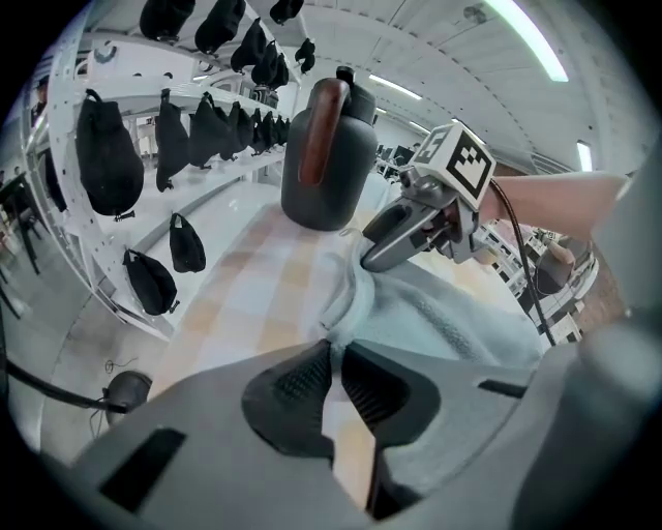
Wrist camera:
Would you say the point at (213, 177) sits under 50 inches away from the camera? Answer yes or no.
Yes.

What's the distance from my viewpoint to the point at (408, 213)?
6.9 inches.

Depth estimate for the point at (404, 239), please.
6.4 inches.

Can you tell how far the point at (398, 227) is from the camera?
6.9 inches.

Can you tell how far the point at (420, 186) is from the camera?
6.4 inches.

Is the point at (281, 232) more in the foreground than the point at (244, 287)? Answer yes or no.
No.

